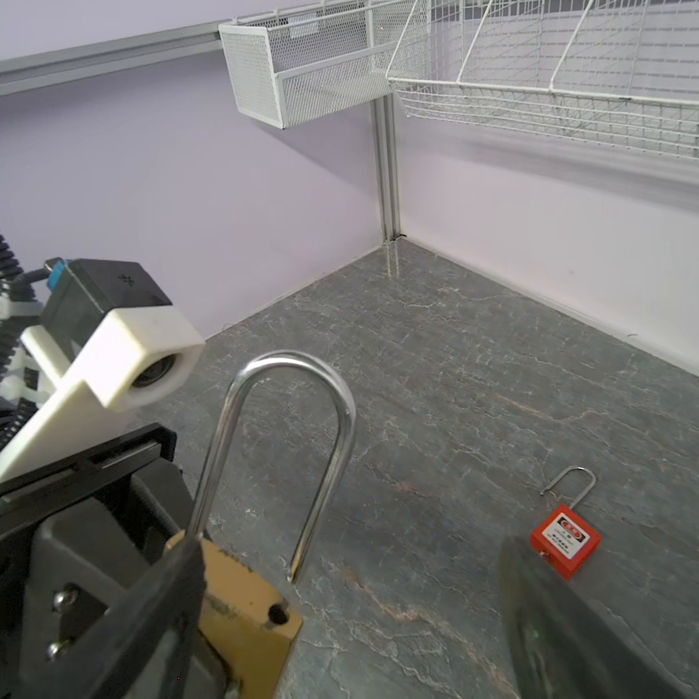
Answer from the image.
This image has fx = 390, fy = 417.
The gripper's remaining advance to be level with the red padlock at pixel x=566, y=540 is 7 inches.
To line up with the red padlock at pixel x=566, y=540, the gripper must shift right.
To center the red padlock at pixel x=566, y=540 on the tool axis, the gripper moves 8 inches to the right and 9 inches down.
